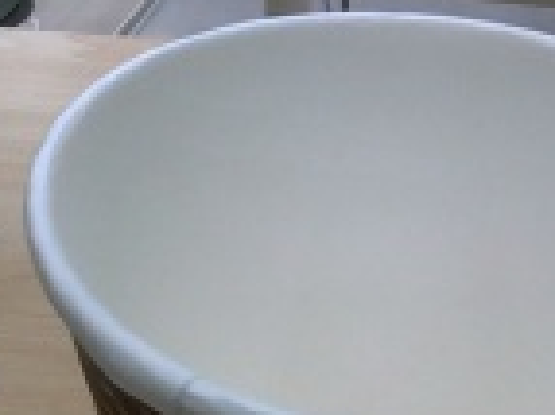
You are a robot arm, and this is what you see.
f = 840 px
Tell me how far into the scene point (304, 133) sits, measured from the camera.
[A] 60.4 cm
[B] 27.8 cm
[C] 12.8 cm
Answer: C
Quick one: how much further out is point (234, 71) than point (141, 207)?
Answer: 2.8 cm.
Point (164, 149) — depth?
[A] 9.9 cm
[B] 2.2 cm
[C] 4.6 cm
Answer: A
